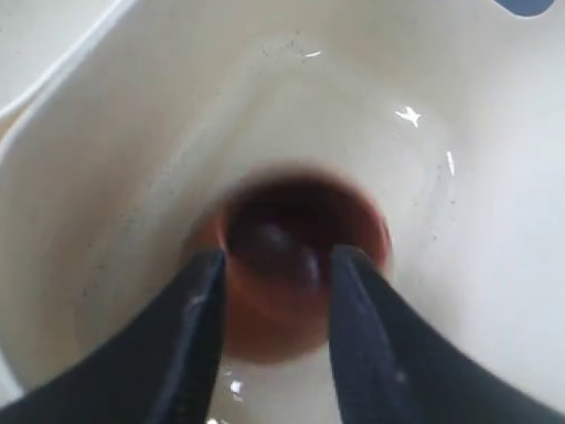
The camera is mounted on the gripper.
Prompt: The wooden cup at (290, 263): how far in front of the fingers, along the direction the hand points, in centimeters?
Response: 13.4 cm forward.

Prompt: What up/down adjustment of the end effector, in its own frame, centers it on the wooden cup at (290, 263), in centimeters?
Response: 8.2 cm down.

